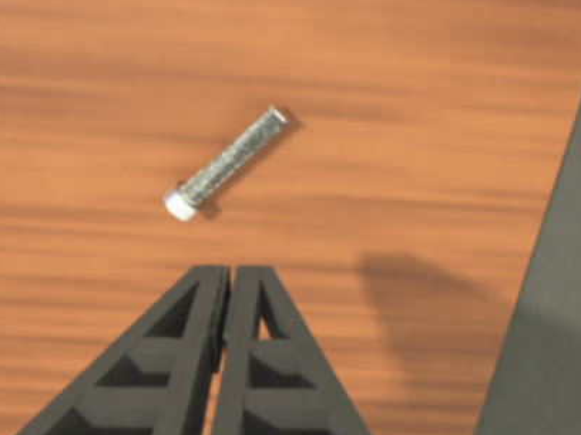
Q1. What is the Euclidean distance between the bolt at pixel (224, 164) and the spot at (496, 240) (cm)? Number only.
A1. 6.3

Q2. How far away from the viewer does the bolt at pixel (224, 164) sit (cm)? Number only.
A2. 11.4

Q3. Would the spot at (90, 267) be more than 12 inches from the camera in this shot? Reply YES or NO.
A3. NO

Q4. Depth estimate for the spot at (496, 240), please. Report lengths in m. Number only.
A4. 0.129

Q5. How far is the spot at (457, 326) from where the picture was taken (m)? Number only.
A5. 0.142

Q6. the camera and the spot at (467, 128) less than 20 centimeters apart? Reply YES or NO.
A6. YES

